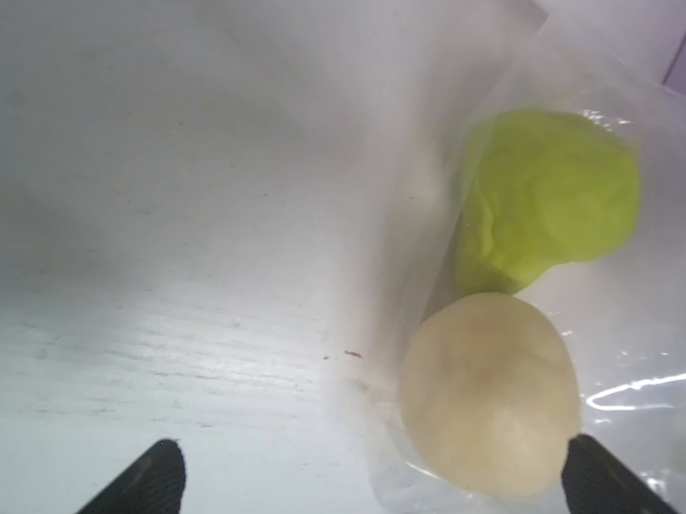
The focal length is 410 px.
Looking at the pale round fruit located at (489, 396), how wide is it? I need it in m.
0.07 meters.
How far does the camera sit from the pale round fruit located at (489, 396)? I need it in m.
0.14 meters.
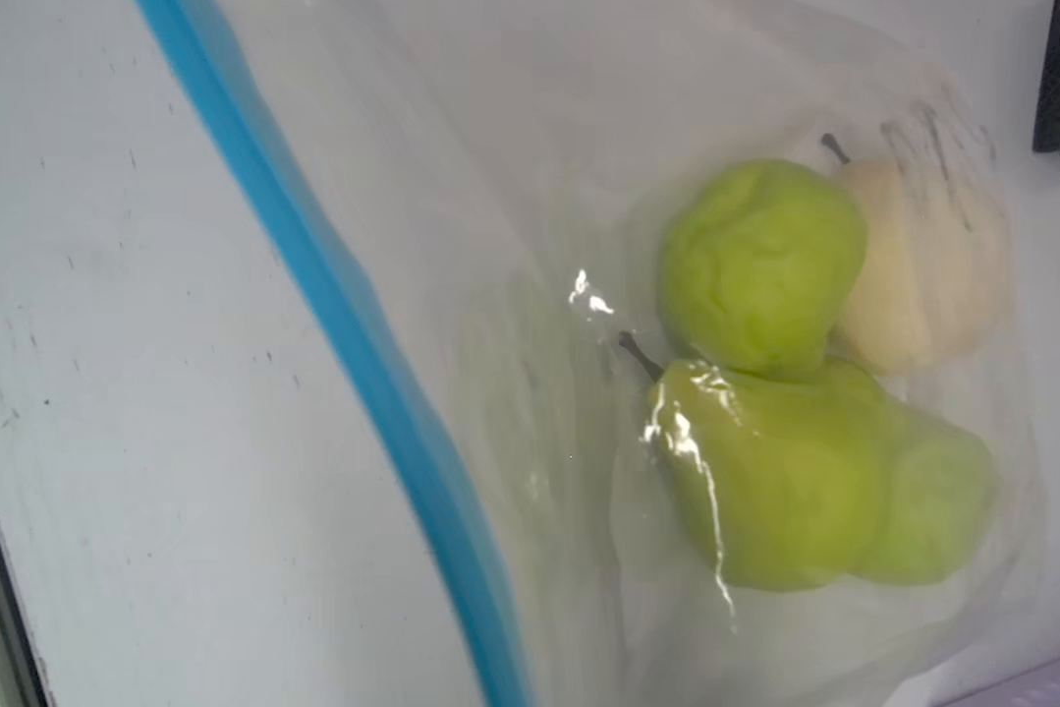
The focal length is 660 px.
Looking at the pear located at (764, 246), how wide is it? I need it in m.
0.07 meters.
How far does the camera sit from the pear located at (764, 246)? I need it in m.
0.22 meters.
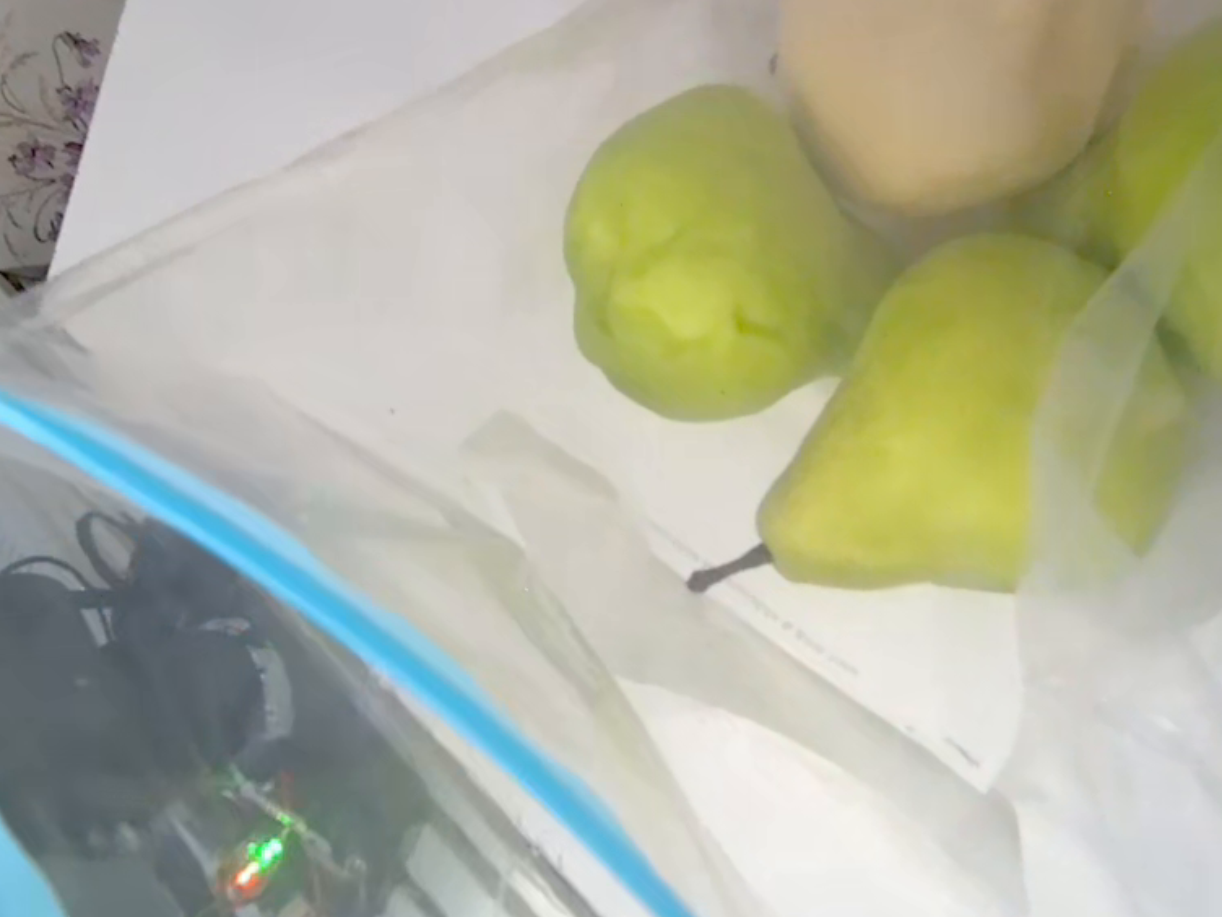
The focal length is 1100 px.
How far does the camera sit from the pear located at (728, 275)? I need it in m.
0.25 meters.
